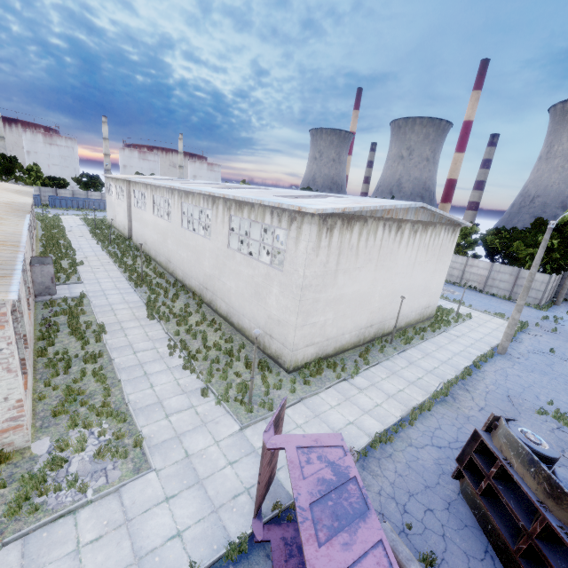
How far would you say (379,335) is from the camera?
62.7 feet

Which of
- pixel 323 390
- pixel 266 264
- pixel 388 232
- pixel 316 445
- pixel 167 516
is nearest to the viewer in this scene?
pixel 316 445

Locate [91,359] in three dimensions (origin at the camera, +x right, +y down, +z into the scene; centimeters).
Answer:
(-904, 357, 1337)

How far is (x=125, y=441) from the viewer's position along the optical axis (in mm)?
9539

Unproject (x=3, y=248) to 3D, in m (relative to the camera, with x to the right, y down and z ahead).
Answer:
(-11.28, -1.45, 11.45)

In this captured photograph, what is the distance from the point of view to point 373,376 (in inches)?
588

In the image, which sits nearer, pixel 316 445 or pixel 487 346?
pixel 316 445

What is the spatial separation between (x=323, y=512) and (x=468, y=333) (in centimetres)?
2185

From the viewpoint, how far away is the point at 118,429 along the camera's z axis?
993 cm

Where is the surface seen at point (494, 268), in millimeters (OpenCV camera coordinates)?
(25814, -1902, 34781)

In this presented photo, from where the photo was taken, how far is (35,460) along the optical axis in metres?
8.56

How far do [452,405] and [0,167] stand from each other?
8710cm

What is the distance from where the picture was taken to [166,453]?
931 cm

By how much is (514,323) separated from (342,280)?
1301 centimetres

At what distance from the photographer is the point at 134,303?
20.0m

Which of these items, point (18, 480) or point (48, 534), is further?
point (18, 480)

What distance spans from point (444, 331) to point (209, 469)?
1965cm

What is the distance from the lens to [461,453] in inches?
364

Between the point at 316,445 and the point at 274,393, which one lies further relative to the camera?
the point at 274,393

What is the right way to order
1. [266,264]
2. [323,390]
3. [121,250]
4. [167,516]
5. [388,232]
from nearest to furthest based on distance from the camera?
[167,516] → [323,390] → [266,264] → [388,232] → [121,250]

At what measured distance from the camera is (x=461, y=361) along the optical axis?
58.0 feet

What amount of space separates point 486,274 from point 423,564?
36408mm

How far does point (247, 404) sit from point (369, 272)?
952 cm
